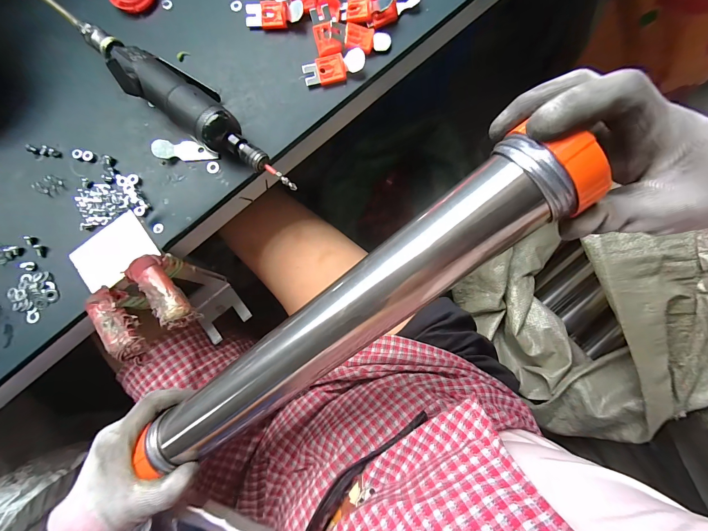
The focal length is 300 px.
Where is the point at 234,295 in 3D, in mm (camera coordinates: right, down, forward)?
(-165, 41, 412)

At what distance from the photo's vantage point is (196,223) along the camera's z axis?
0.302 m

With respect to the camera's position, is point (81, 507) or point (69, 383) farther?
point (69, 383)

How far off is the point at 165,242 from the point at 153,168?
0.077 meters

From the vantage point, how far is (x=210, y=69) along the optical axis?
31.5 centimetres

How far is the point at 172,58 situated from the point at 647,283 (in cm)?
62.4

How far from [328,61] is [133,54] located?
0.598 feet

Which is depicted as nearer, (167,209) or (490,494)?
(490,494)

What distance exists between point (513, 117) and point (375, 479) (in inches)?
11.70

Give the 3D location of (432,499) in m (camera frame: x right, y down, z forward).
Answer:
(0.051, 0.154, 0.196)

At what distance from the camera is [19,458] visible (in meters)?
0.420

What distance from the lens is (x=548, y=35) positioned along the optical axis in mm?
754

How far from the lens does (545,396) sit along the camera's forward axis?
1.673 ft

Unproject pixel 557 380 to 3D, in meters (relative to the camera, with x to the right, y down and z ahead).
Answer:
(0.339, 0.192, 0.498)

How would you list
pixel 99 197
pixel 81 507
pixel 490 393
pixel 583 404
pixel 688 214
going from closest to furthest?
pixel 688 214, pixel 81 507, pixel 99 197, pixel 490 393, pixel 583 404

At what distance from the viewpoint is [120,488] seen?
0.790 feet

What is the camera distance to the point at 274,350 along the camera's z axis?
0.235 metres

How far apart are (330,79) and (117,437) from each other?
382mm

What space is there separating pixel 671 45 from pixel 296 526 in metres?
1.080

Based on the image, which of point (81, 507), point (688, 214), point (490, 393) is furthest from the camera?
point (490, 393)

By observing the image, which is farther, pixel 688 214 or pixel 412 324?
pixel 412 324

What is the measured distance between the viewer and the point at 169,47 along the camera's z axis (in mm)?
316

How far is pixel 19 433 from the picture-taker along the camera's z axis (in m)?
0.419
